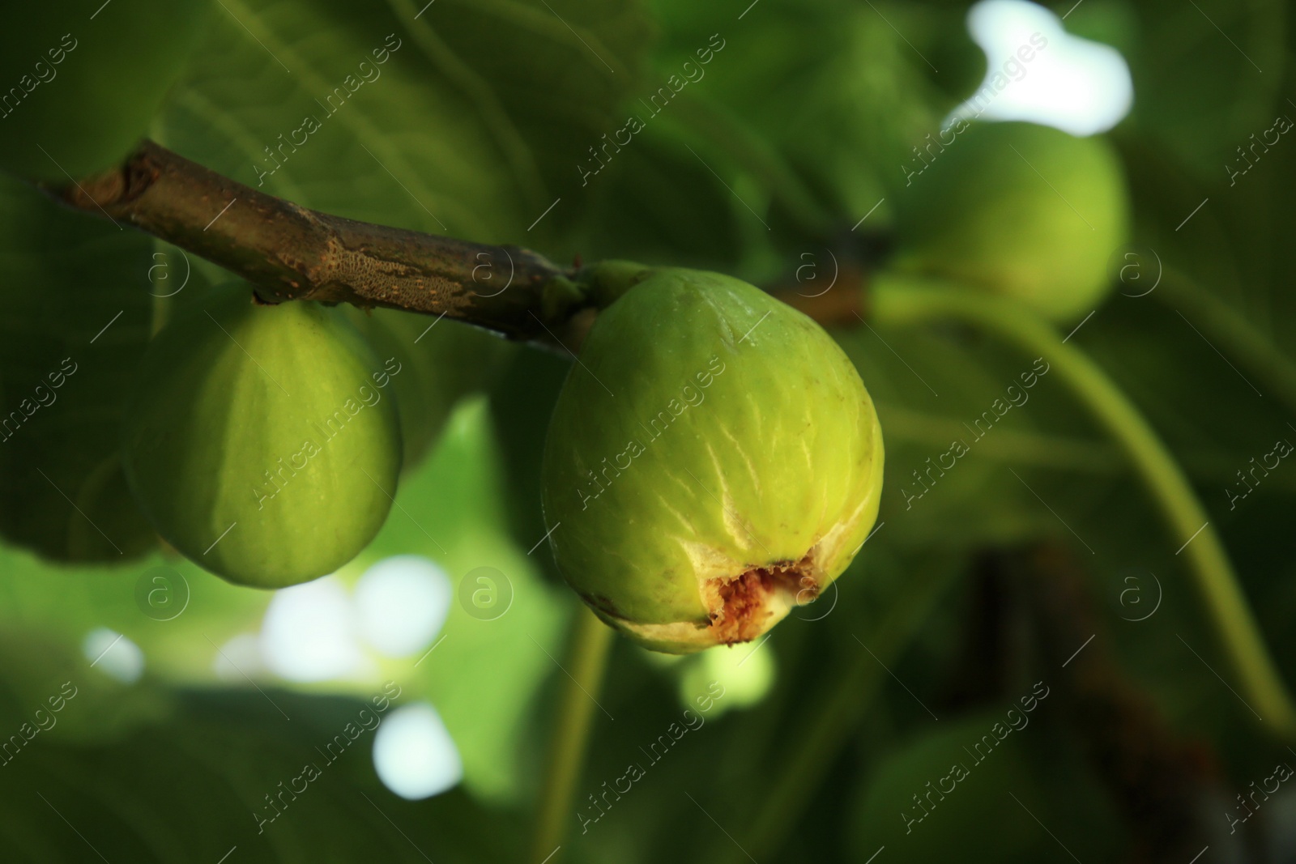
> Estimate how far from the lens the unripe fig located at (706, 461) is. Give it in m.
Roughly 0.192 metres.
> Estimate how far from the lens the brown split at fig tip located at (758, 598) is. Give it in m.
Roughly 0.202 metres.
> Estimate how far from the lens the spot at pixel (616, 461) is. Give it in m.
Roughly 0.193 metres.
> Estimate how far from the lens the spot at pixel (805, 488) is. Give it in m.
Roughly 0.195 metres.
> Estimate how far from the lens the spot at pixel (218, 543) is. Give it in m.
Roughly 0.214 metres.
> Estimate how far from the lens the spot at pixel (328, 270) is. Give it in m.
Roughly 0.190 metres.
